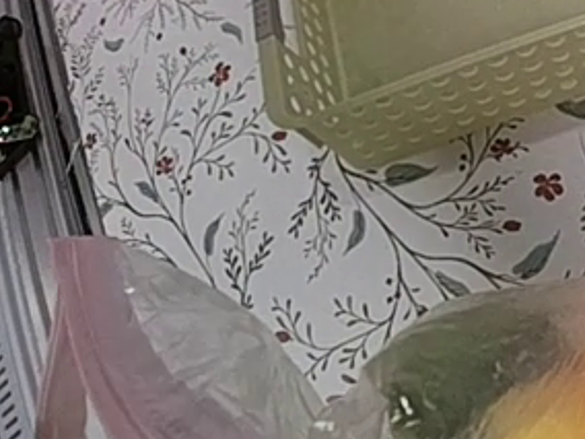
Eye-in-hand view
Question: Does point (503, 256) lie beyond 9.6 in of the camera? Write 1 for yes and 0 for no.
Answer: 1

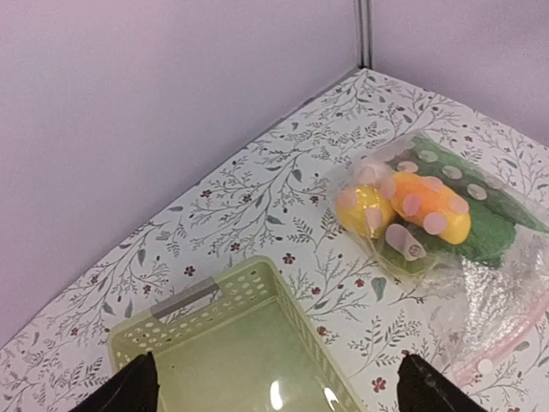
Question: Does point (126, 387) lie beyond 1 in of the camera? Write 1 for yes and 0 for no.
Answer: 1

